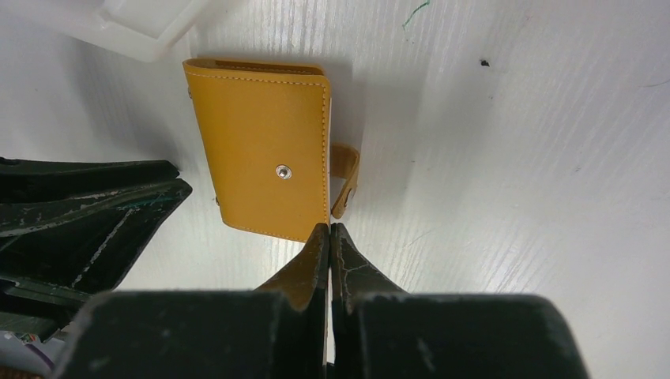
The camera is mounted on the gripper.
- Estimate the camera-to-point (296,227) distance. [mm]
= 207
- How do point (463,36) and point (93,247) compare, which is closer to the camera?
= point (463,36)
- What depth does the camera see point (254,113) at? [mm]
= 168
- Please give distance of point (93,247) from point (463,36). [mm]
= 209
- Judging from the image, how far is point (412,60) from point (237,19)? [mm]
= 85
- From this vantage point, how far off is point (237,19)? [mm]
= 162
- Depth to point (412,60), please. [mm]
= 153
